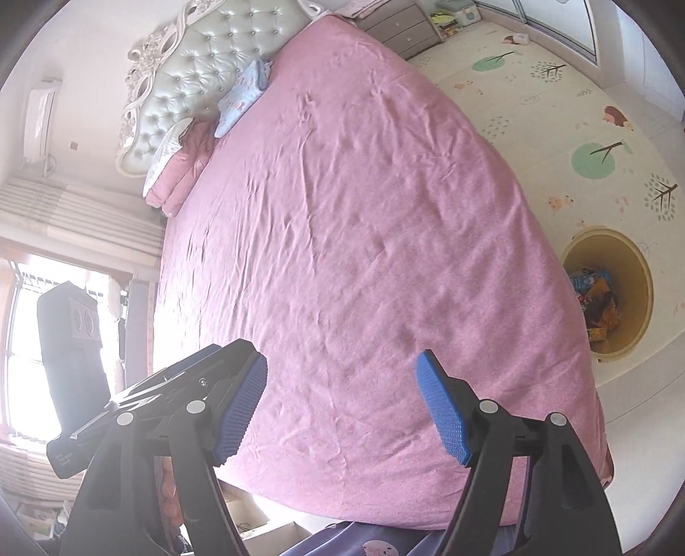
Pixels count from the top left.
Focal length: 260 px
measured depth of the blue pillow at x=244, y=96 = 44 inches
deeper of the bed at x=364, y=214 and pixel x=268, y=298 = pixel x=268, y=298
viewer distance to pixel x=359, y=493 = 13 inches
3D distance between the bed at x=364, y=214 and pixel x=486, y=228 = 9 inches
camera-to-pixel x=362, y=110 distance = 20 inches
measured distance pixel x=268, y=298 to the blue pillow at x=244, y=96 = 50 inches
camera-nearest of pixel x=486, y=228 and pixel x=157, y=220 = pixel x=486, y=228
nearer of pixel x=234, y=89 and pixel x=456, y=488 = pixel x=456, y=488
